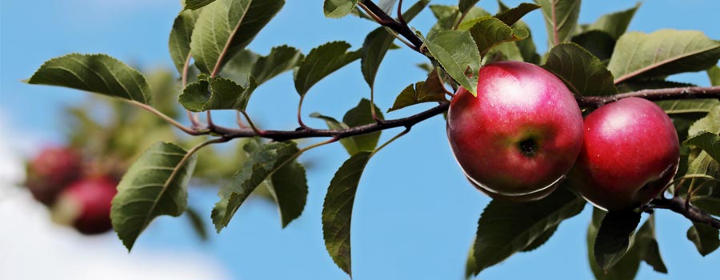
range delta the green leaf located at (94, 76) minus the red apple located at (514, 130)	118 mm
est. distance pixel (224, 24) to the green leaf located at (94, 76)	89 mm
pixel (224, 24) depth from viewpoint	704 mm
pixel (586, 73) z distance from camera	653 mm
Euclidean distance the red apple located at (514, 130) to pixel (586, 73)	74 mm
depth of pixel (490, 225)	708 mm
